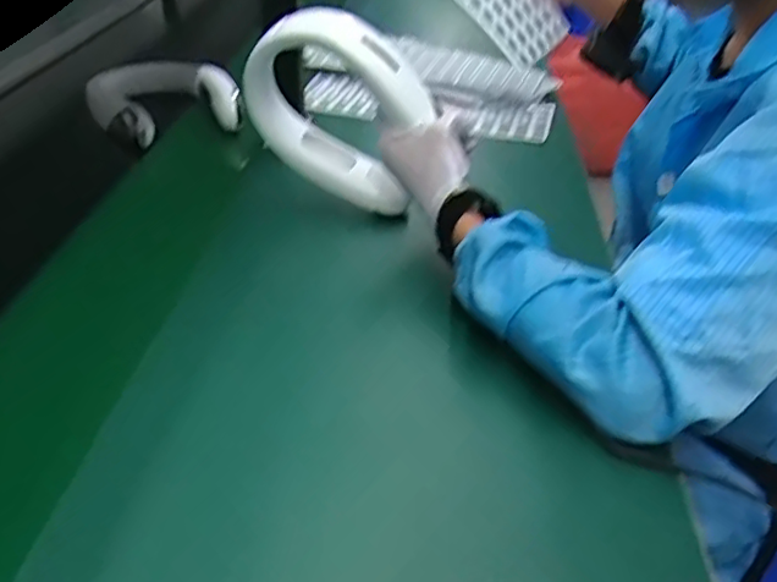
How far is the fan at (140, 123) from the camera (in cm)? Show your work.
Edge pixels: (92, 117), (237, 85)
True size: about 19.4 cm
Apparent size = sqrt((237 - 92)^2 + (117 - 85)^2) = 148 px
Focal length: about 710 px
Distance from the camera = focal length * true size / apparent size = 710 * 19.4 / 148 = 93.1 cm
